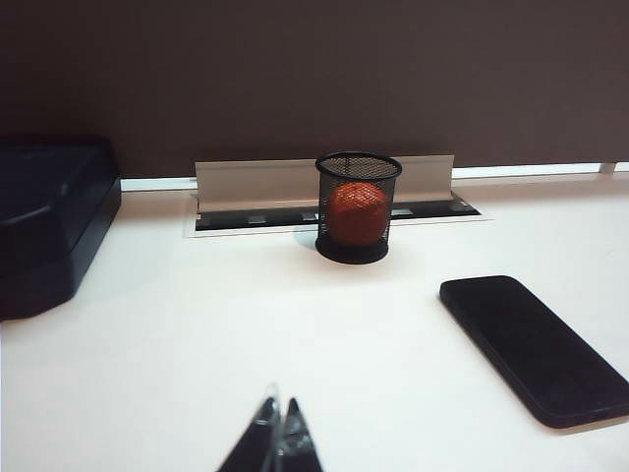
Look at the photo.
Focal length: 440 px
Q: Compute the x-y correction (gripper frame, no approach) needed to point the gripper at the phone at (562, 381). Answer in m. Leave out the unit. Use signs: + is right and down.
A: [+0.177, +0.164]
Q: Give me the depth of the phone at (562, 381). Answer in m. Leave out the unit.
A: 0.317
